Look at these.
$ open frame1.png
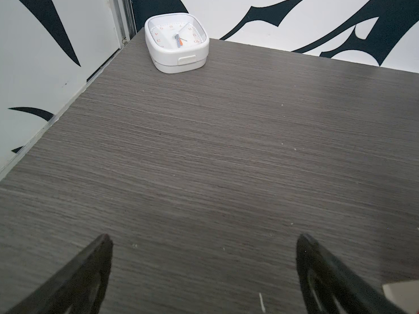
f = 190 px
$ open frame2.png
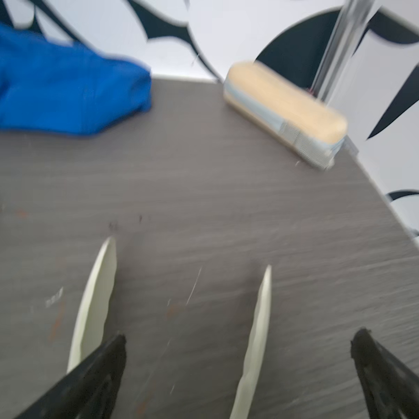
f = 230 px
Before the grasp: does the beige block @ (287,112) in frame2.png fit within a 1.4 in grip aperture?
No.

